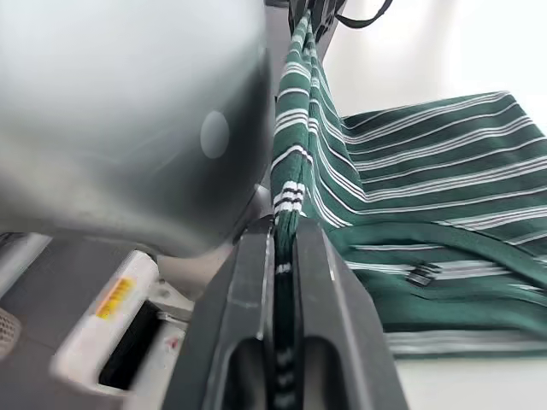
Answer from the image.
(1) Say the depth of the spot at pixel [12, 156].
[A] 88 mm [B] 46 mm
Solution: [A]
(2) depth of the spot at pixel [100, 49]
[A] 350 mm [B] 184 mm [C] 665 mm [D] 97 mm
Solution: [D]
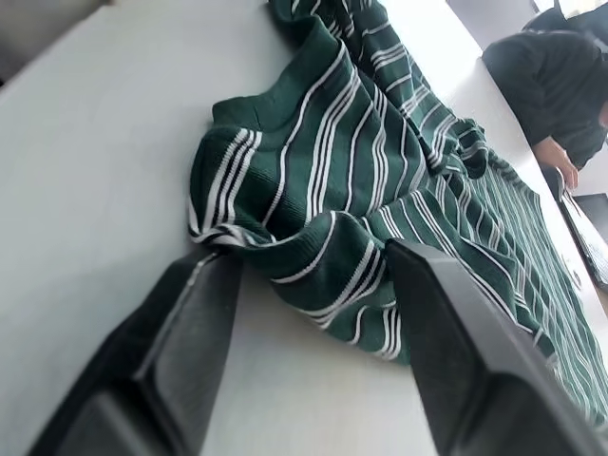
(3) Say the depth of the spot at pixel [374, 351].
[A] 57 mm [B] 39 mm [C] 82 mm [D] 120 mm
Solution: [D]
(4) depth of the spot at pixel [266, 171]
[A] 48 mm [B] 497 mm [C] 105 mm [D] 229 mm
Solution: [C]
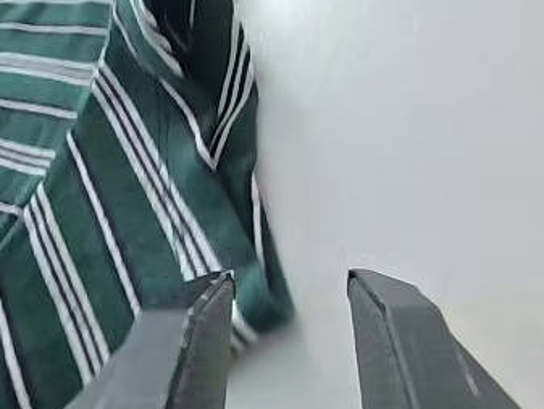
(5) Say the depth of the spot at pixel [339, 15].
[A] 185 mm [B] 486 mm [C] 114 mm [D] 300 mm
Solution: [A]
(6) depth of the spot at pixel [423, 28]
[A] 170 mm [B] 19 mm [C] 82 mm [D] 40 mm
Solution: [A]
